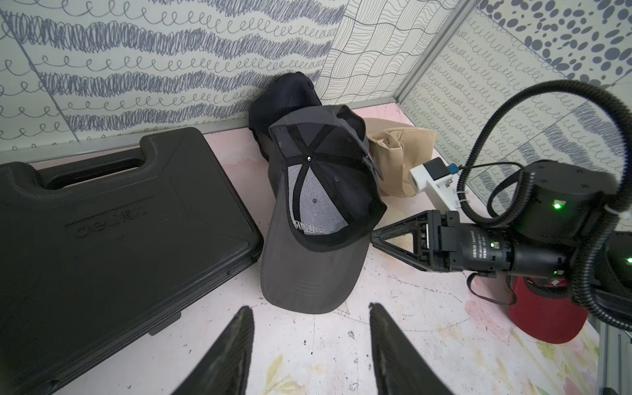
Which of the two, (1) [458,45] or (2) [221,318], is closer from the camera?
(2) [221,318]

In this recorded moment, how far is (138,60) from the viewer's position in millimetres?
280

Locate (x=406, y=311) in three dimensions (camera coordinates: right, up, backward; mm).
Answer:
(148, -175, -345)

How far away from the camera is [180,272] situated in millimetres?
211

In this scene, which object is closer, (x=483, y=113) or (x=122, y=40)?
(x=122, y=40)

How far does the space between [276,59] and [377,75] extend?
33.9cm

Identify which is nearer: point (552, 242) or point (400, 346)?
point (400, 346)

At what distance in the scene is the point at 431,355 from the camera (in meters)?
0.323

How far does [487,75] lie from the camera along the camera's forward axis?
1.911 ft

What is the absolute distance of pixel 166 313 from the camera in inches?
8.25

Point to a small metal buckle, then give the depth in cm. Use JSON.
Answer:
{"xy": [368, 160], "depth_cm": 30.5}

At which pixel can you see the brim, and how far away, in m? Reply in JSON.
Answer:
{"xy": [307, 280], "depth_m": 0.291}

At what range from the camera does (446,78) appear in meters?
0.658

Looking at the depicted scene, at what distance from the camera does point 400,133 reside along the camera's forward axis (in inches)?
17.74

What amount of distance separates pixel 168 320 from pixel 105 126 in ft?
0.900

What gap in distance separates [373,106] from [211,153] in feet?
1.783

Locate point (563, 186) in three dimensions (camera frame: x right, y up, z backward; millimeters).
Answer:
(228, 4, -200)

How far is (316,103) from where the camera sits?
0.350m

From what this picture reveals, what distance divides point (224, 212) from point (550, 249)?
353 mm
